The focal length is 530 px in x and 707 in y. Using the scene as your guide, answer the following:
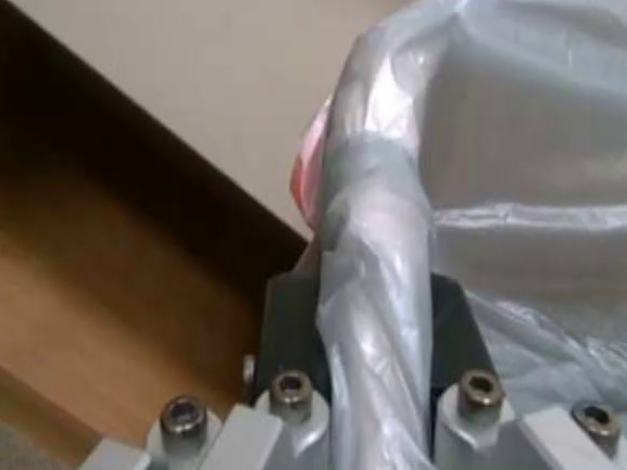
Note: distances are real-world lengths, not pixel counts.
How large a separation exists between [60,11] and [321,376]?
0.23 meters

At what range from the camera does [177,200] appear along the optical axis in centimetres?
58.1

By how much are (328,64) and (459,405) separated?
0.18 metres

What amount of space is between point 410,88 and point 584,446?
78mm

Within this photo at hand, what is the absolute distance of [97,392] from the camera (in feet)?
1.34

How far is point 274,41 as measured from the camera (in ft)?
0.83

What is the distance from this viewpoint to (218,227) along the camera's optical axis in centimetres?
59.3

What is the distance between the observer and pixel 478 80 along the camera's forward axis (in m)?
0.14

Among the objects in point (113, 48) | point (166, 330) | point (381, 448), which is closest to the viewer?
point (381, 448)

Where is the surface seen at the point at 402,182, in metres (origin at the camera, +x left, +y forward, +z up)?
(-0.021, 0.124, 0.009)

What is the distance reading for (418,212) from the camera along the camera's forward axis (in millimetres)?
123

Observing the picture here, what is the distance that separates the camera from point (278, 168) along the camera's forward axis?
10.97 inches

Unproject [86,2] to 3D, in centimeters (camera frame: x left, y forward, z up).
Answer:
(10.9, 25.9, 8.4)

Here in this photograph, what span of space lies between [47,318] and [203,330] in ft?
0.45

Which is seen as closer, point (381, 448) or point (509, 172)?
point (381, 448)

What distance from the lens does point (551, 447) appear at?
0.08 meters

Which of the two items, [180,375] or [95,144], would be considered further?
[95,144]

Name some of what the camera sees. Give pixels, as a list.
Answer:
- grey film (376, 308)
